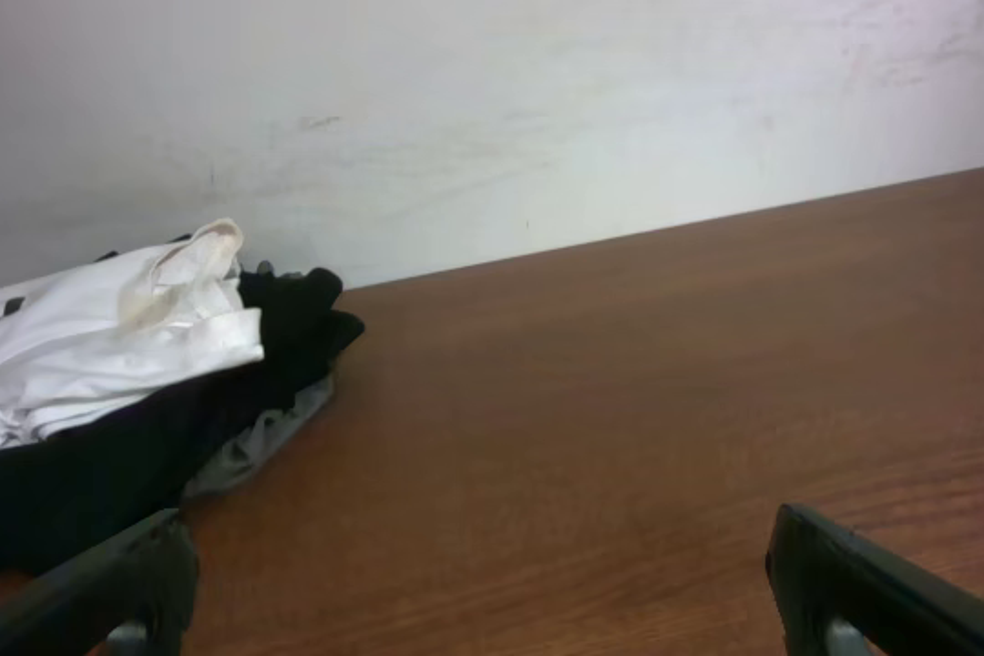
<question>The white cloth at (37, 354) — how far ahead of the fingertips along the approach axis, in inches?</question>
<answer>Around 10.5 in forward.</answer>
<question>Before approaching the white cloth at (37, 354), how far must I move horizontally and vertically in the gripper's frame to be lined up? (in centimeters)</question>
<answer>It's 29.5 cm left and 11.2 cm down.</answer>
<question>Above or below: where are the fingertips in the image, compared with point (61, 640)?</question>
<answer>The fingertips appear above point (61, 640) in the image.</answer>
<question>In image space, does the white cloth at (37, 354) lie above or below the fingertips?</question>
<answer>In the shot, the white cloth at (37, 354) is above the fingertips.</answer>
